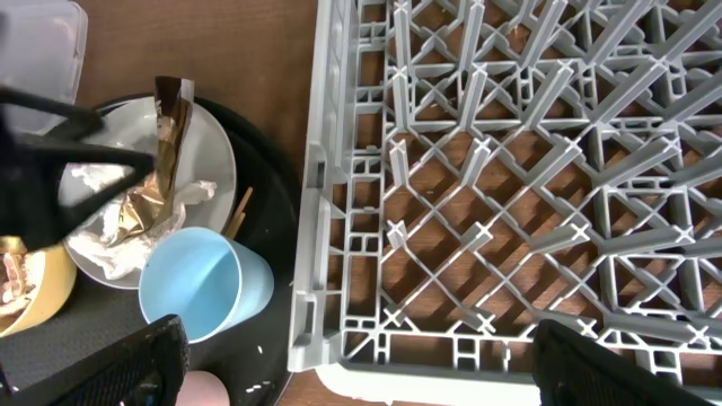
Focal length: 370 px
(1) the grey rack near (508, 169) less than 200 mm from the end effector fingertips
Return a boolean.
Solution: false
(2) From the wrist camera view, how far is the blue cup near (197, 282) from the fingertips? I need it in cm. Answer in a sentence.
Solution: Right now, the blue cup near (197, 282) is 23.1 cm from the gripper tips.
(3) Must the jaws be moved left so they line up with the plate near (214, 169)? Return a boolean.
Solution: true
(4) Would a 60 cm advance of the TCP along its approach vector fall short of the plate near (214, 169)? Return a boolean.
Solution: false
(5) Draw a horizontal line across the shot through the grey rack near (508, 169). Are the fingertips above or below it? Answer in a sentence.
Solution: In the shot, the fingertips are below the grey rack near (508, 169).
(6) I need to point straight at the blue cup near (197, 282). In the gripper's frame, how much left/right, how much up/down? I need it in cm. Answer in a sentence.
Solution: Aligning the claw with the blue cup near (197, 282) in gripper coordinates takes 12.7 cm left and 10.6 cm down.
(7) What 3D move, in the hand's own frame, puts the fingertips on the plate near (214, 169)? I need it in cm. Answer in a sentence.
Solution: In the end effector's own frame, reaching the plate near (214, 169) takes a move of 13.8 cm left, 4.6 cm down and 25.8 cm forward.
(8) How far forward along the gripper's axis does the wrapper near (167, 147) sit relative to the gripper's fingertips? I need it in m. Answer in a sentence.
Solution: The gripper's remaining advance to be level with the wrapper near (167, 147) is 0.232 m.
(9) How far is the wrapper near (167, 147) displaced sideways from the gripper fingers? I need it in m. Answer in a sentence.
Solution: The sideways correction needed to align the end effector with the wrapper near (167, 147) is 0.165 m left.
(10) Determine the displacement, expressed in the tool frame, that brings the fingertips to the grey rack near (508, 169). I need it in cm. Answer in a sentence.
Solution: In the gripper's own frame, the offset from the fingertips to the grey rack near (508, 169) is 12.7 cm right, 3.4 cm down and 22.6 cm forward.
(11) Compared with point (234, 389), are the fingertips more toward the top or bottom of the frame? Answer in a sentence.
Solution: The fingertips are nearer the top of the frame than point (234, 389).
